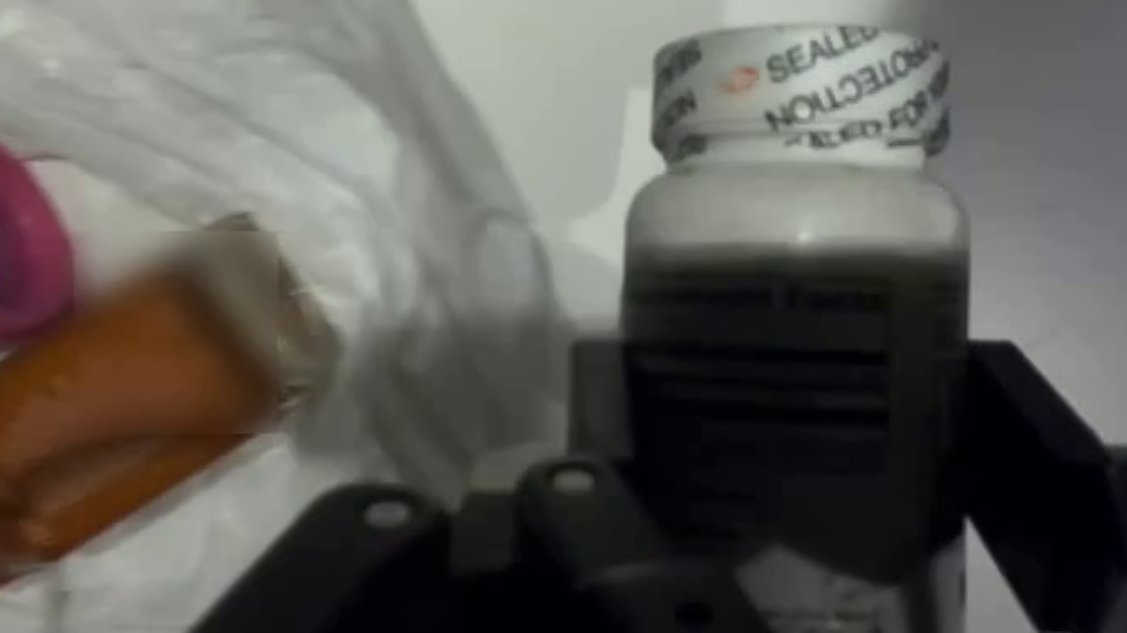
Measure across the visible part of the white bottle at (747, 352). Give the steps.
Actual span: about 4.2 cm
Endpoints: (627, 350), (962, 357)
Span in pixels = sqrt((962 - 627)^2 + (357 - 350)^2) = 335 px
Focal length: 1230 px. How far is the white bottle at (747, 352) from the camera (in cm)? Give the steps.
Distance from the camera = focal length * actual span / span in pixels = 1230 * 4.2 / 335 = 15.4 cm
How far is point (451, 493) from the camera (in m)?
0.272
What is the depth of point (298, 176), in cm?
28.5
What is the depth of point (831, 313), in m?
0.148
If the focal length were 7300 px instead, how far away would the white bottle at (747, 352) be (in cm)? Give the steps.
Distance from the camera = focal length * actual span / span in pixels = 7300 * 4.2 / 335 = 91.5 cm
